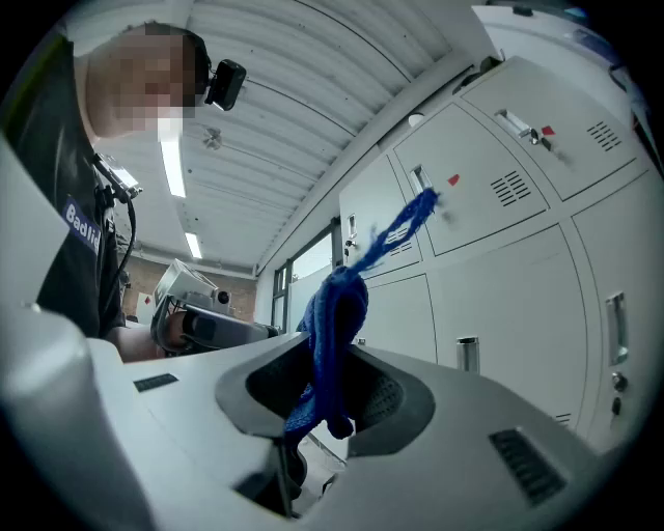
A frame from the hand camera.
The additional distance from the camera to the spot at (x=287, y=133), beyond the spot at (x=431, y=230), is 0.9 m.
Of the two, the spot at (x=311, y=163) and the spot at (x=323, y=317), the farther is the spot at (x=311, y=163).
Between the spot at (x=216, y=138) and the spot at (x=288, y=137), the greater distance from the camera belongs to the spot at (x=288, y=137).
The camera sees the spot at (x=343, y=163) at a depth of 1.4 m.
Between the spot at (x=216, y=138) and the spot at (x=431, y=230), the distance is 1.5 m.
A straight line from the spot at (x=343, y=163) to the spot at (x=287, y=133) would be 0.6 m long.
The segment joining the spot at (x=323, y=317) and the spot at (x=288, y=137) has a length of 1.8 m.
